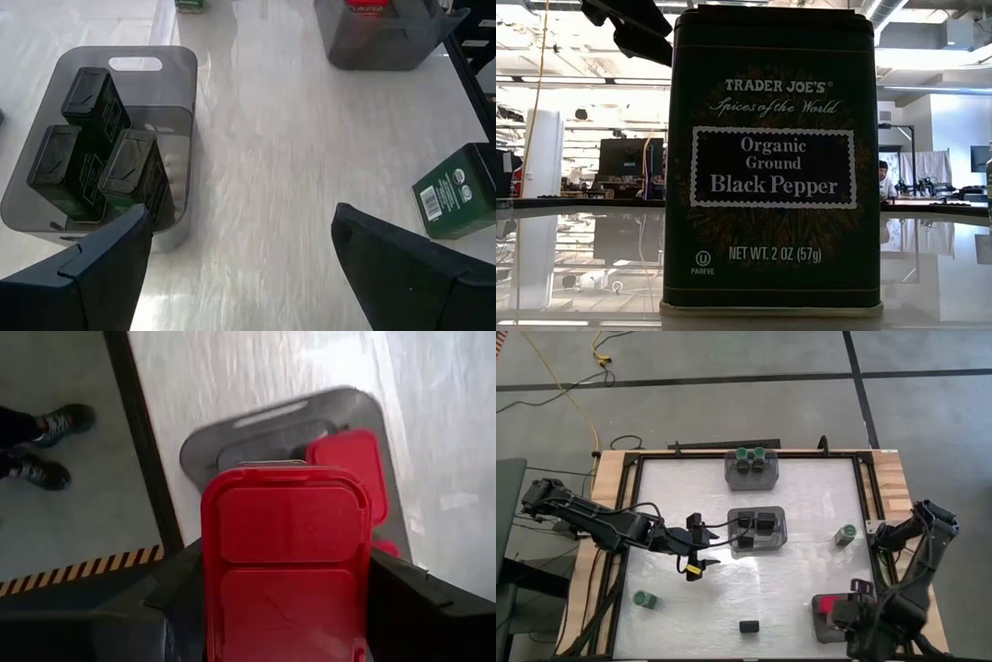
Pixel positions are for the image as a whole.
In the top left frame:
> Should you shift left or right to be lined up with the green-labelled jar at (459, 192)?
Right, judging by the image.
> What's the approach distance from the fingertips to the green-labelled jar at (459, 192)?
About 13.1 centimetres.
